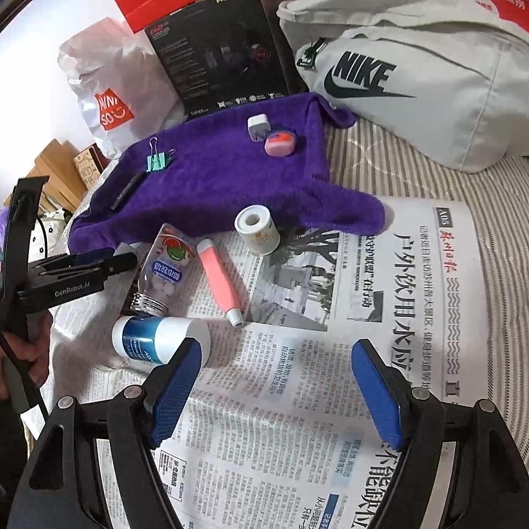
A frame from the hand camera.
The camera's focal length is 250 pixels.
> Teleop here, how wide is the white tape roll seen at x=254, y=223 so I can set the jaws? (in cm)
2.6 centimetres
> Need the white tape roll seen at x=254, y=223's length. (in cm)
4.1 centimetres
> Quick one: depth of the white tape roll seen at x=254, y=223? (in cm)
19.4 centimetres
